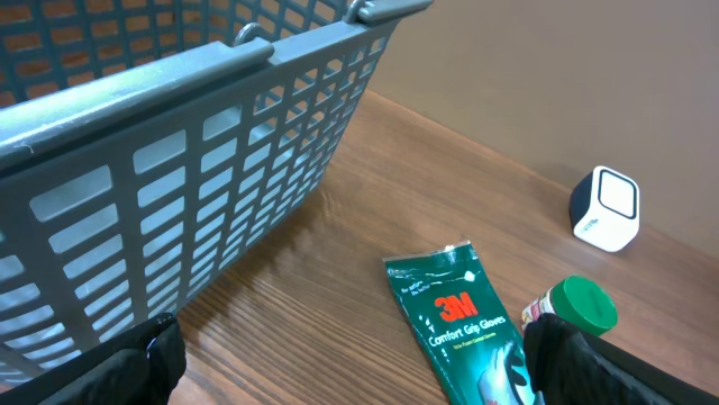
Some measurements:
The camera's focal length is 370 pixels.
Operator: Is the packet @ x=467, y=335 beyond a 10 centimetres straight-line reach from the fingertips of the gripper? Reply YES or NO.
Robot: YES
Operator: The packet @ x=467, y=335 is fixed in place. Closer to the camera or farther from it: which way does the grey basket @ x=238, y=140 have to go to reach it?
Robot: farther
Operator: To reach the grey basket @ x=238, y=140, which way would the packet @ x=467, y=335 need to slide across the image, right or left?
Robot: left
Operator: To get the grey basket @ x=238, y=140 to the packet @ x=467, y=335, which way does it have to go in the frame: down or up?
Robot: down
